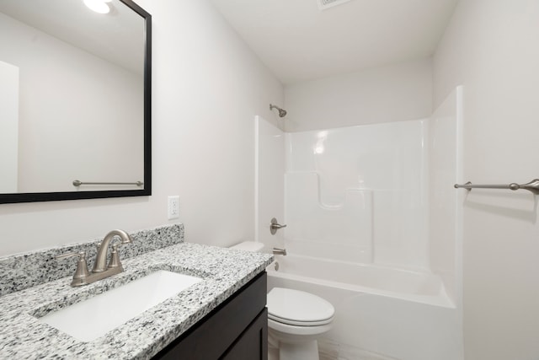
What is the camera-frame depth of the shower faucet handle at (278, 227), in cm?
234.8
